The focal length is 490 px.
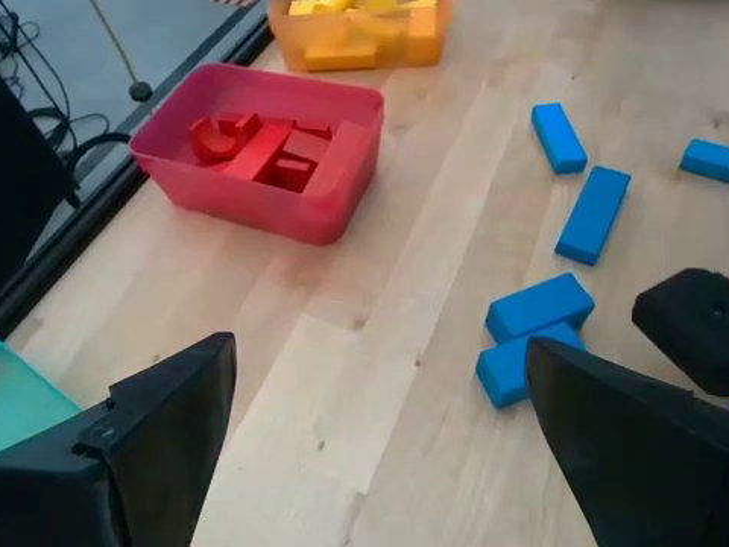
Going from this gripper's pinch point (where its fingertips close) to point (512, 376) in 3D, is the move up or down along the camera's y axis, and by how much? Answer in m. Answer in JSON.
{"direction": "down", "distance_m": 0.042}

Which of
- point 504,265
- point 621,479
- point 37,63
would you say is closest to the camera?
point 621,479

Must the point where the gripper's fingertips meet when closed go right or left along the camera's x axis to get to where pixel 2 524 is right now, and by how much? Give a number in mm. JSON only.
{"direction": "left", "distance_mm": 35}

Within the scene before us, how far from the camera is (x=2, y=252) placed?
135.0 cm

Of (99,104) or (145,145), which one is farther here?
(99,104)

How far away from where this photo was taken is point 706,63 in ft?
1.65

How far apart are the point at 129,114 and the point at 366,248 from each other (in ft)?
5.66

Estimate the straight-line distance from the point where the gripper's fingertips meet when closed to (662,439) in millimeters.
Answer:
55

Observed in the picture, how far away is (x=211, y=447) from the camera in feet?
0.30

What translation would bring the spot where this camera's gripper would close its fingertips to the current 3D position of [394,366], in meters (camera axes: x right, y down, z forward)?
(0.016, 0.044, 0.228)

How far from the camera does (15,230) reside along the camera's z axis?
138.7cm

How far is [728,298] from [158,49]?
2.26 metres

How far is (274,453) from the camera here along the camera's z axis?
0.31m

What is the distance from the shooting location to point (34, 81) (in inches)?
76.12

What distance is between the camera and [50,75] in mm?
1957

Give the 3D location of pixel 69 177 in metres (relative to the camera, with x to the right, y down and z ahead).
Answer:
(-0.944, -0.308, 1.513)

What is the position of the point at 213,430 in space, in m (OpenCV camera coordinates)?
(-0.029, 0.030, 0.091)

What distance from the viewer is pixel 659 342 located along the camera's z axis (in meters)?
0.27

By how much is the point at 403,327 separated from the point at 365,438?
83mm

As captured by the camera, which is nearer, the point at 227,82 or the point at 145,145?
the point at 145,145

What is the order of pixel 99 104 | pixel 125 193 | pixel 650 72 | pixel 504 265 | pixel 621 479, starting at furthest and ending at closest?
pixel 99 104 → pixel 650 72 → pixel 125 193 → pixel 504 265 → pixel 621 479

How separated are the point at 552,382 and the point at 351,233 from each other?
318 mm

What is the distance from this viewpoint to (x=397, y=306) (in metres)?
0.37

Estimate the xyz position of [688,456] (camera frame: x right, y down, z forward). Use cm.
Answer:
(4.2, 2.4, 6.6)

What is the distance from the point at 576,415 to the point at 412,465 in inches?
9.10

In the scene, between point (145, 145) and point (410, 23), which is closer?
point (145, 145)

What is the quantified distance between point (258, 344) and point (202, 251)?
104 millimetres
